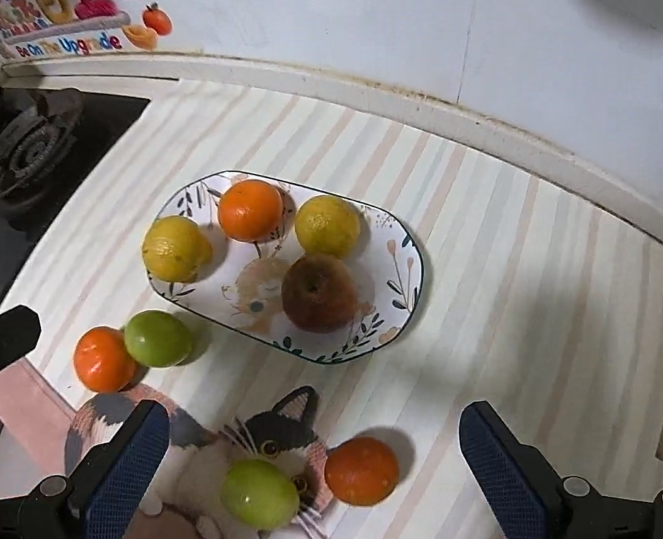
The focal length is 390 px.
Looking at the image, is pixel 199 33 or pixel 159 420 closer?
pixel 159 420

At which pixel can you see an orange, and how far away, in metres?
[104, 359], 0.299 metres

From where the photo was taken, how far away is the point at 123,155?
1.580ft

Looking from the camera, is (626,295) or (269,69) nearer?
(626,295)

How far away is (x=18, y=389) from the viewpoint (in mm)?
336

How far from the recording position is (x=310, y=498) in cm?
28.0

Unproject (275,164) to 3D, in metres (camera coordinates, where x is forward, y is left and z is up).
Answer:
(0.440, 0.064, 0.123)

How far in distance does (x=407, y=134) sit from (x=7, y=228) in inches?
23.50

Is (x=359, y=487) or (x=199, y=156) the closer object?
(x=359, y=487)

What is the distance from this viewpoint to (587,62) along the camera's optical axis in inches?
10.52

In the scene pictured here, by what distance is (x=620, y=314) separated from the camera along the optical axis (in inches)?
12.83

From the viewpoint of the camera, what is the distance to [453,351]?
0.327 meters

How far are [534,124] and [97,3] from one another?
0.674 m

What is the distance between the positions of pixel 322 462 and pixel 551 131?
0.406 metres

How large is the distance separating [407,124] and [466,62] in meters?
0.120

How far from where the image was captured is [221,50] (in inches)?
18.98

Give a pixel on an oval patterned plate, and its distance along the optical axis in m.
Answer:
[400,272], 0.347 m

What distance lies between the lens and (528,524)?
0.205 feet

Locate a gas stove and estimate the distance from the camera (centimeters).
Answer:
[13, 152], 50.5 centimeters

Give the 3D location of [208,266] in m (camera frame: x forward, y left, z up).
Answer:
(0.376, 0.123, 0.004)

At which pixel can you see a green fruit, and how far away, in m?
(157, 339), 0.304 m

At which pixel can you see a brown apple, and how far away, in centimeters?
[319, 292], 29.3 centimeters
